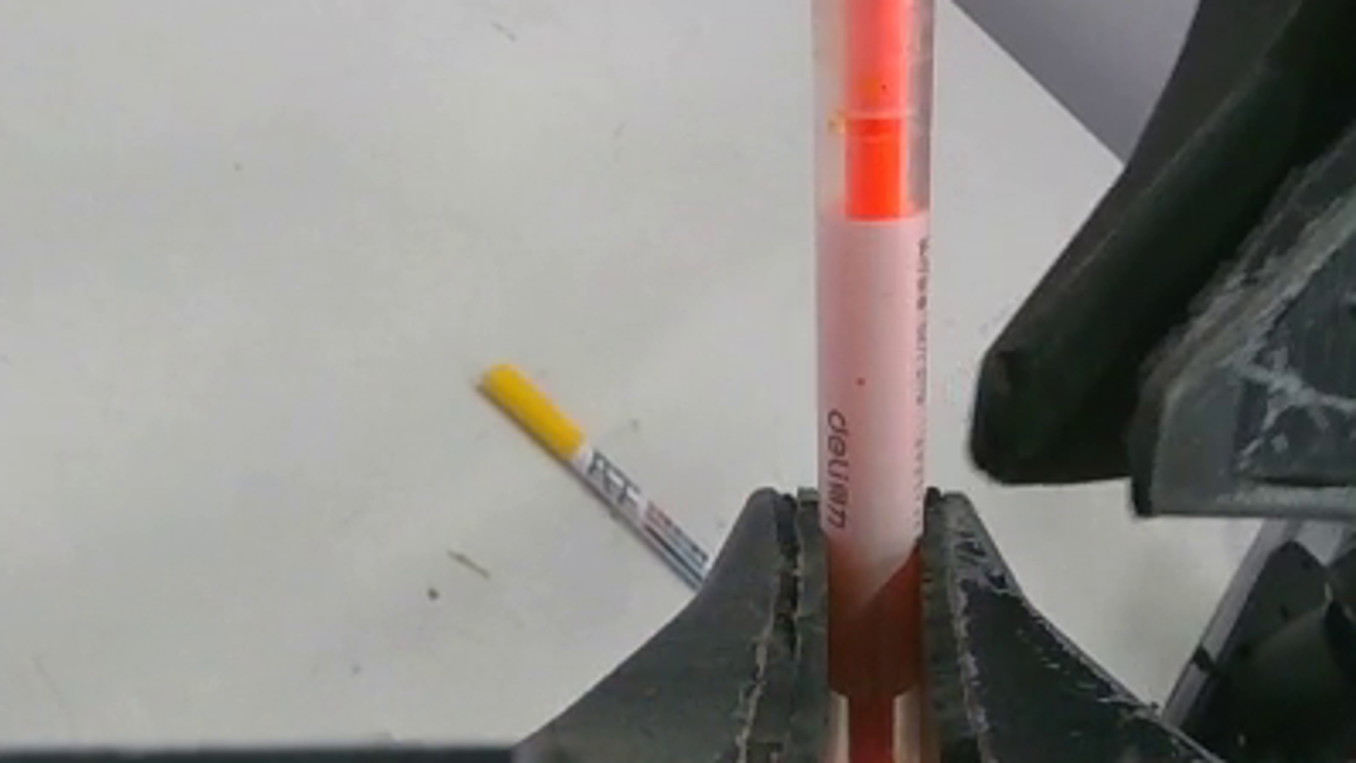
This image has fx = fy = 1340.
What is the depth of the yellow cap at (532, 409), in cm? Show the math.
True span ≈ 4.2 cm
Opposite edges: (489, 371), (575, 448)
Apparent span = √((575 − 489)² + (448 − 371)²) = 115 px
Depth = focal length × true span ÷ apparent span = 1340 × 4.2 ÷ 115 = 48.9 cm
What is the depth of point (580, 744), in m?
0.079
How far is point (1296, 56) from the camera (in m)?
0.168
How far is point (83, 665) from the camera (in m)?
0.367
